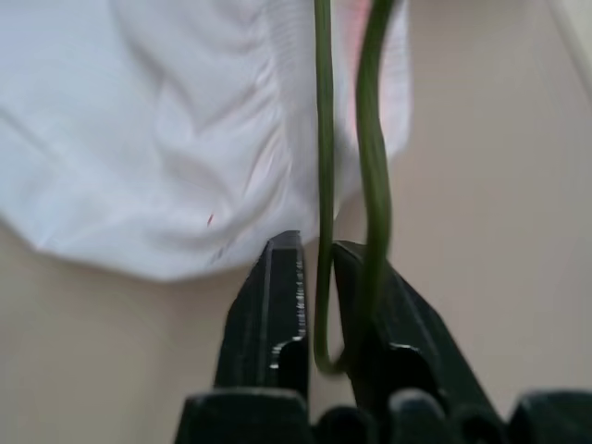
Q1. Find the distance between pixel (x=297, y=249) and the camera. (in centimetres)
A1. That's 8.1 cm.

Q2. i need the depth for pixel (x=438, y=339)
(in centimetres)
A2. About 6.4 cm.

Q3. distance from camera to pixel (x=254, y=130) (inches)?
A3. About 4.5 in from the camera.

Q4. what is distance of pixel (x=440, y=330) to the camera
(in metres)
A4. Approximately 0.066 m.

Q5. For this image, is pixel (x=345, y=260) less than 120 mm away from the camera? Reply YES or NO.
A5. YES

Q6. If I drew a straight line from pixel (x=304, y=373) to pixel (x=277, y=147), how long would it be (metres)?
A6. About 0.069 m apart.

